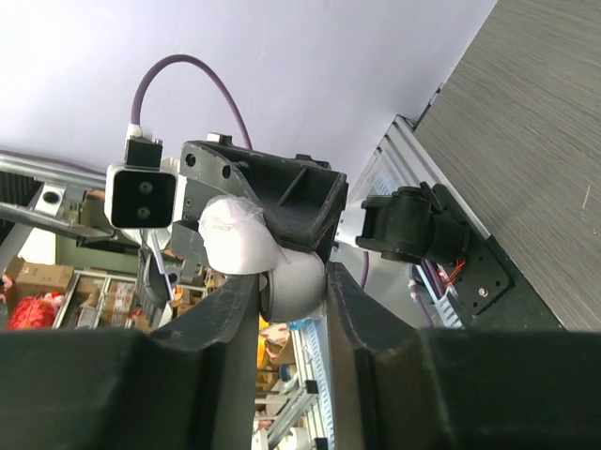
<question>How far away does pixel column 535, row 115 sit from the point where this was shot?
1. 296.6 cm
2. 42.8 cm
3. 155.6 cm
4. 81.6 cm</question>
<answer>2</answer>
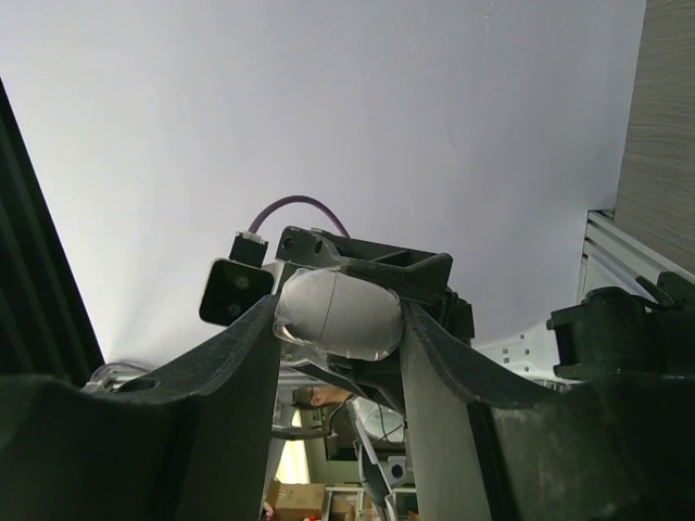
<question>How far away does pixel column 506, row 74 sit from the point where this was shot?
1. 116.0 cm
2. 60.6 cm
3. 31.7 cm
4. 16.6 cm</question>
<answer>2</answer>
